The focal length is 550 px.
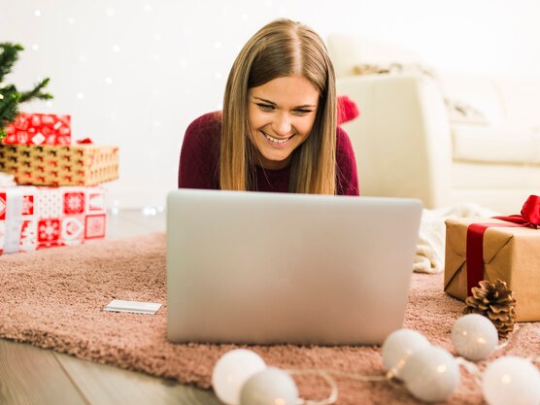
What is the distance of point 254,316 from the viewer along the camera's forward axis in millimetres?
834

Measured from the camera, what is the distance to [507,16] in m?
4.20

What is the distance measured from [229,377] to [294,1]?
9.84 ft

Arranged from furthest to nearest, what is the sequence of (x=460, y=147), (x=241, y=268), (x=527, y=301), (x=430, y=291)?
(x=460, y=147), (x=430, y=291), (x=527, y=301), (x=241, y=268)

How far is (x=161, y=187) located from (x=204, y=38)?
2.80ft

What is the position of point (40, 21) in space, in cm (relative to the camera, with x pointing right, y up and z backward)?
(-107, 84, -257)

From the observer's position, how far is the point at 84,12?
2.68 meters

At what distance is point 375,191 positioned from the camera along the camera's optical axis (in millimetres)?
2616

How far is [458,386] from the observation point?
2.45 feet

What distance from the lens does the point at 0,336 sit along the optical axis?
3.12ft

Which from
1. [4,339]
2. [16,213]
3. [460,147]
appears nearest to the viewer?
[4,339]

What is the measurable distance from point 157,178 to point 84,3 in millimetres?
928

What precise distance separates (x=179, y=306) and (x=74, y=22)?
2.25 meters

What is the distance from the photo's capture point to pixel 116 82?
2.80 metres

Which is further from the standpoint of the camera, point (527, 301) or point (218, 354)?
point (527, 301)

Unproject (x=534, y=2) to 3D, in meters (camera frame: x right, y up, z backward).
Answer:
(2.11, 1.59, -4.33)

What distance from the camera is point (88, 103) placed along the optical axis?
2737 mm

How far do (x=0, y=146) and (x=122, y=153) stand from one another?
3.39 feet

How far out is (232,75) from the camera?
1.25 metres

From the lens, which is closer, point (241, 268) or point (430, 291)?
point (241, 268)

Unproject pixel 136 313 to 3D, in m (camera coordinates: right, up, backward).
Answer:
(-0.26, -0.22, -1.08)

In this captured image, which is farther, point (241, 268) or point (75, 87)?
point (75, 87)

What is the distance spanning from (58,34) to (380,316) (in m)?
2.34
